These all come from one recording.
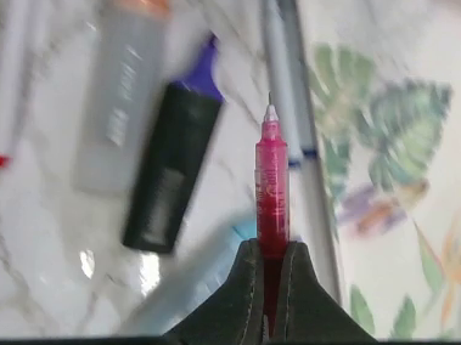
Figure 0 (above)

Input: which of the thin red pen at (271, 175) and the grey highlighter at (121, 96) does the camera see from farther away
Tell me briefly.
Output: The grey highlighter lies farther out.
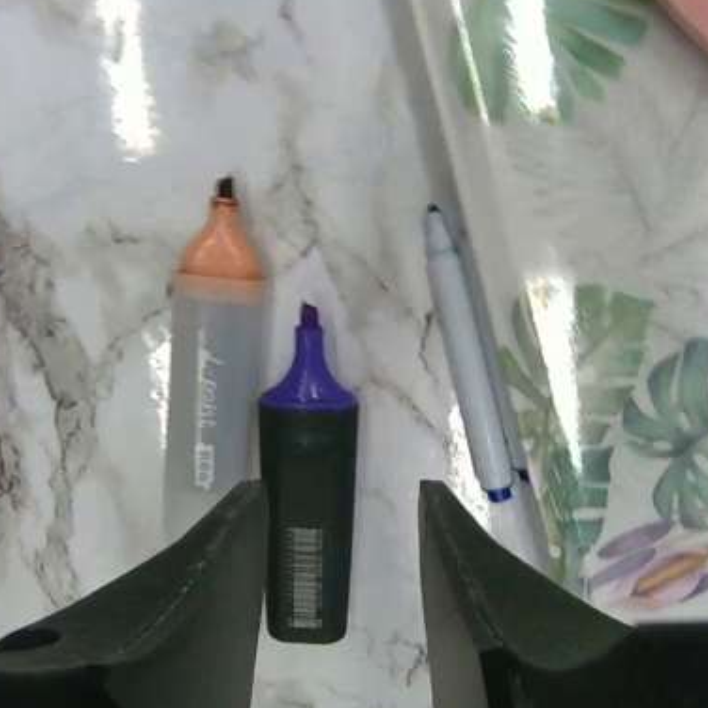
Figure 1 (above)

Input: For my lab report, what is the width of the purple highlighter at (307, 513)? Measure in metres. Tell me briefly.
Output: Best guess: 0.026m.
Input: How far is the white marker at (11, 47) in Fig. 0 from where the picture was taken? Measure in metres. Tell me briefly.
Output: That's 0.180m.
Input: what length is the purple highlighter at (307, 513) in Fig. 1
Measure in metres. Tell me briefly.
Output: I'd guess 0.099m.
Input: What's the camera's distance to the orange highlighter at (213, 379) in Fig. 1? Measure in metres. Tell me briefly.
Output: Depth: 0.196m.
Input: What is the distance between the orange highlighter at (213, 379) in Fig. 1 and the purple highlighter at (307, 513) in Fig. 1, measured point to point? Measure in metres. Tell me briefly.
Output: roughly 0.045m
